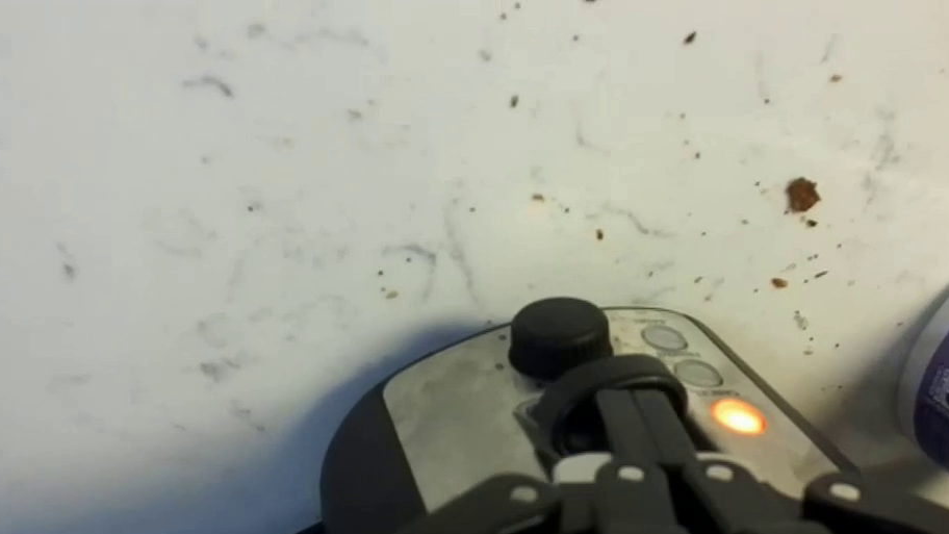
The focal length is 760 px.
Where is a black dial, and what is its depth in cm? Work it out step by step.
Position in the image: (561, 326)
Opposite edges: (511, 338), (609, 338)
Size in pixels = 609 − 511 = 98 px
Actual size ≈ 2.7 cm
Distance = focal length × actual size / size in pixels = 760 × 2.7 / 98 = 20.9 cm
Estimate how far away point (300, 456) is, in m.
0.253
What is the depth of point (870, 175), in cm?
26.7
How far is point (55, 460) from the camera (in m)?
0.228
